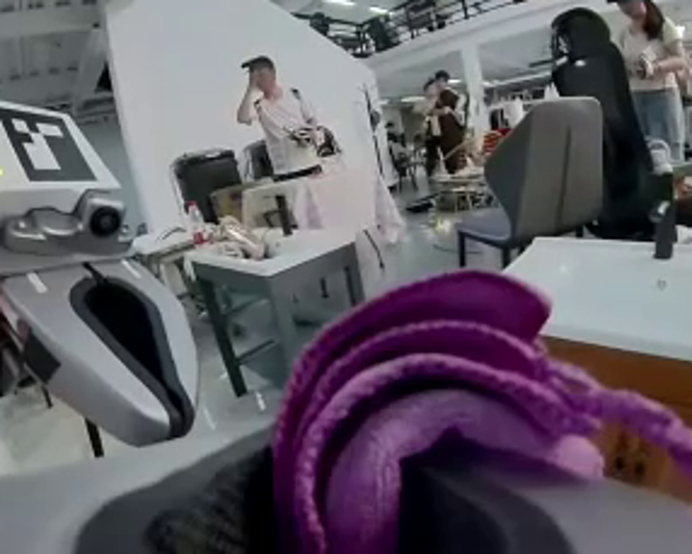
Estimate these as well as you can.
How far does the camera sit from the spot at [180, 146]? 301.5cm.
Is the spot at [659, 269] nearer the camera than the spot at [35, 18] is? Yes or no? Yes.
What's the distance from my viewpoint to the spot at [618, 339]? 50.5cm.
What's the length of the vector from the spot at [35, 18] to the spot at [112, 417]? 392.0cm.
Give an estimate of the distance between the spot at [148, 100] and the spot at [618, 339]. 342.4cm.
